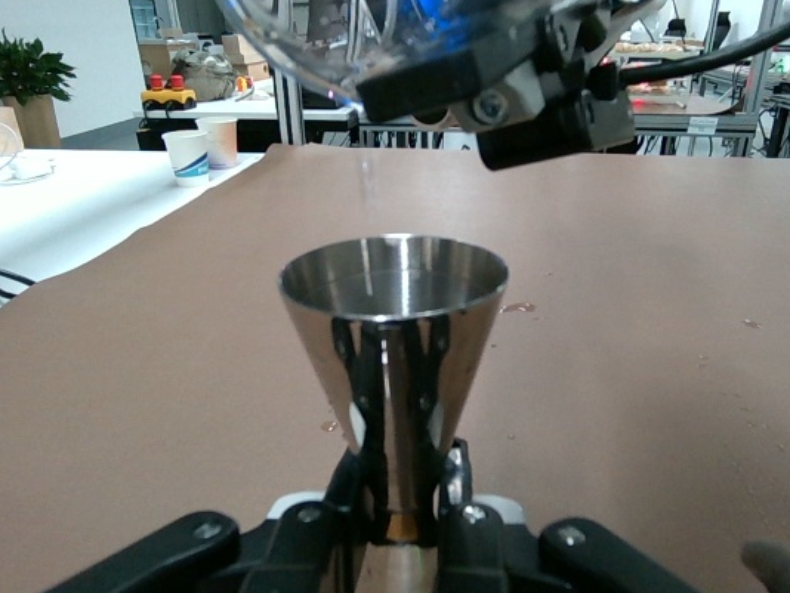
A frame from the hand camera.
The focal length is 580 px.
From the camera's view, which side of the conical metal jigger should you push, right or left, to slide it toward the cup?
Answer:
Right
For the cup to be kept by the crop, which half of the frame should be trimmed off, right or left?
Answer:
Right
